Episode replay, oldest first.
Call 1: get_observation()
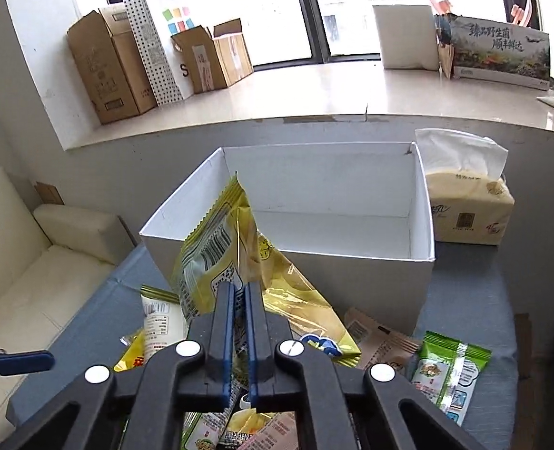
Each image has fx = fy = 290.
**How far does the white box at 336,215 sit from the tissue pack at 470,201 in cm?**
20.2 centimeters.

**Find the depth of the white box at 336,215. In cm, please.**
44.0 centimeters.

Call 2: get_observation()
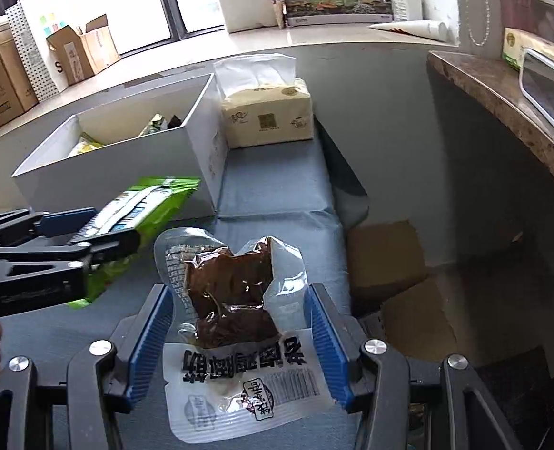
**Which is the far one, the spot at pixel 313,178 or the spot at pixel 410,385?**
The spot at pixel 313,178.

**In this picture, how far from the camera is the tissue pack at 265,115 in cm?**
41.3 centimeters.

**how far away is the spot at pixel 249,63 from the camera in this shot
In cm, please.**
39.4 centimeters.

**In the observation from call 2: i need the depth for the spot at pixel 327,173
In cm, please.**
39.7 centimeters.

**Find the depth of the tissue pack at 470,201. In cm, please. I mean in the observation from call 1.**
30.4 centimeters.

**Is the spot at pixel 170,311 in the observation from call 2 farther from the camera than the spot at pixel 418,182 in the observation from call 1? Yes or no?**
No.

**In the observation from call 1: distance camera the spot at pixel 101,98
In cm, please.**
79.9 centimeters.

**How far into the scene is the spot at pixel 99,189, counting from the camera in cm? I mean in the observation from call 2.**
30.7 centimeters.

